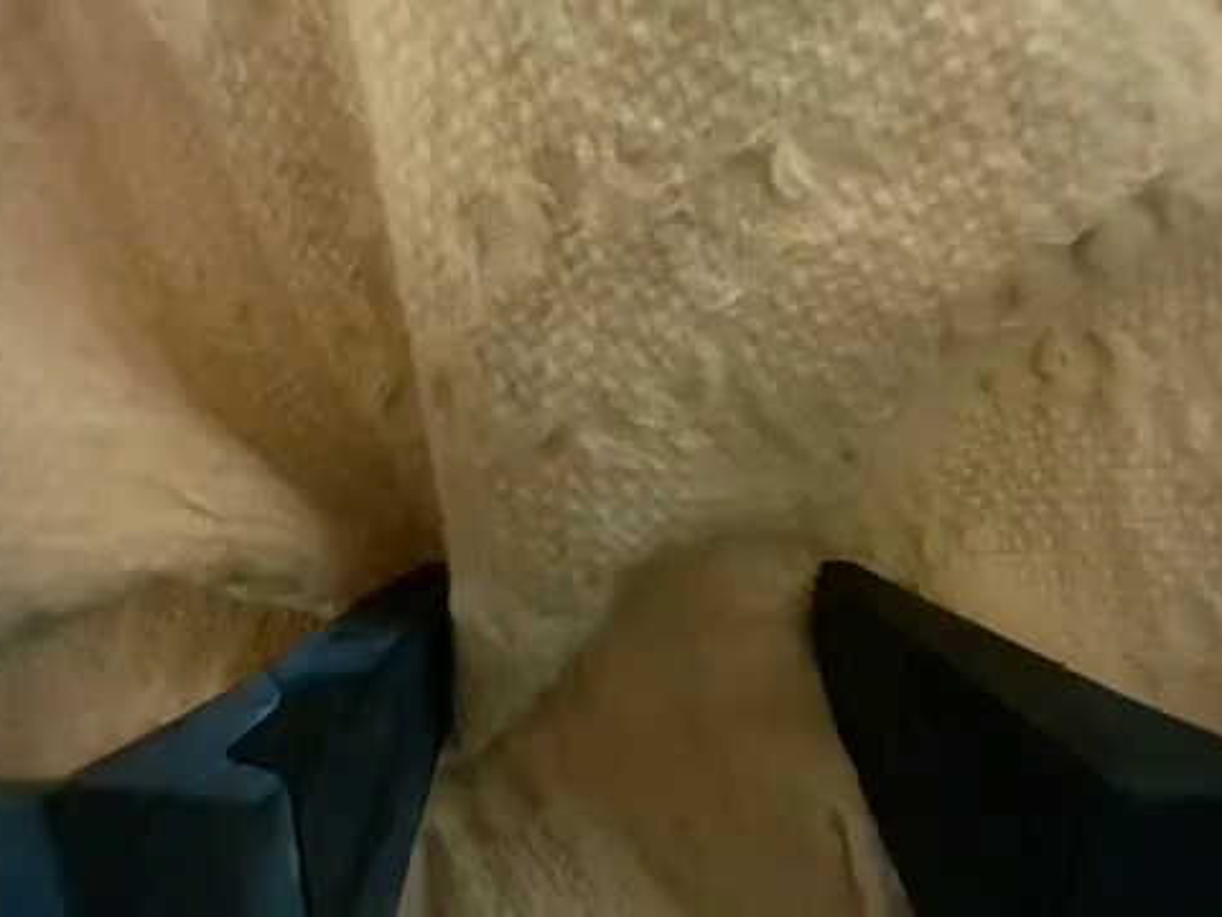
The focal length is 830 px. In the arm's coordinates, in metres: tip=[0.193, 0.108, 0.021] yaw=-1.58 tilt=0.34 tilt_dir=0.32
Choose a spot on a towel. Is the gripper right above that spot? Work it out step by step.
Towel: at (612, 510)
Spot straight below the gripper: (650, 599)
Gap right in the image ≈ -0.003 m
Gap up in the image ≈ 0.013 m
Image right, in the arm's axes = (cos(yaw), sin(yaw)) = (cos(-1.58), sin(-1.58)) = (-0.009, -1.000)
Image up, in the arm's axes = (-sin(yaw), cos(yaw)) = (1.000, -0.009)
Move = gap right · image right + gap up · image up = -0.003 · (-0.009, -1.000) + 0.013 · (1.000, -0.009) = (0.013, 0.003) m
Target = tip + move = (0.193, 0.108) + (0.013, 0.003) = (0.206, 0.111) m
Length of the move = √(0.013² + 0.003²) = 0.013 m
Lined up (within 0.02 m)? 0.013 < 0.02, so yes
